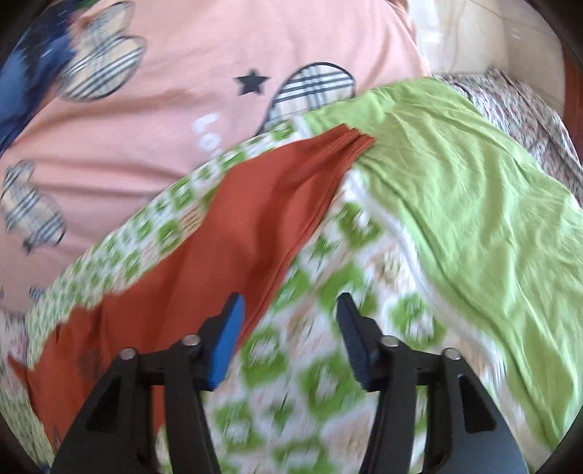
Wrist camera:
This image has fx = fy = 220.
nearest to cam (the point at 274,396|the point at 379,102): the point at 274,396
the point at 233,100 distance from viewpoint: 0.268m
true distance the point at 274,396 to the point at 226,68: 0.379m
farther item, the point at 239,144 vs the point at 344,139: the point at 239,144
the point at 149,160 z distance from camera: 0.268m
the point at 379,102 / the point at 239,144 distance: 0.218m
